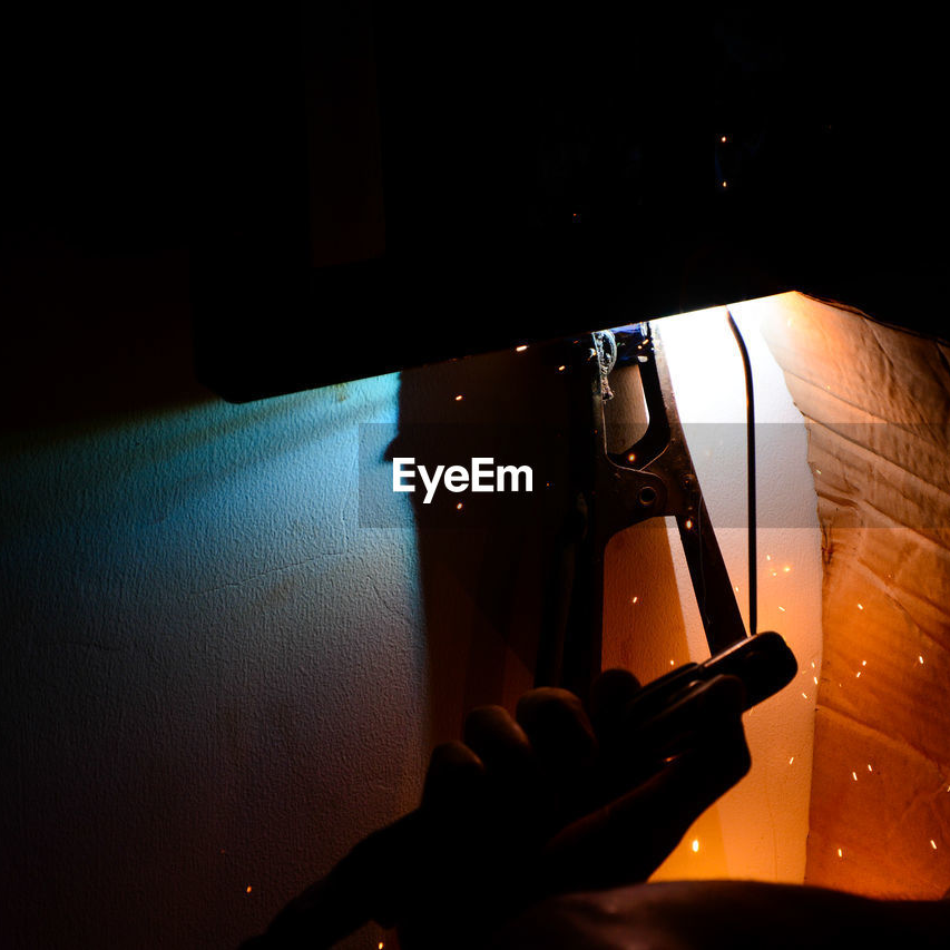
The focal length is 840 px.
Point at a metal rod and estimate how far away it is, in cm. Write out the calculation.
Pixel: (750, 458)
Opposite edges: (730, 310), (755, 633)
Size in pixels = √((755 − 730)² + (633 − 310)²) = 324 px
True size ≈ 21.0 cm
Depth = focal length × true size / size in pixels = 840 × 21.0 / 324 = 54.4 cm
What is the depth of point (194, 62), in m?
0.511
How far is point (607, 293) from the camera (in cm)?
46.1
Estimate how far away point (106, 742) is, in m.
0.521
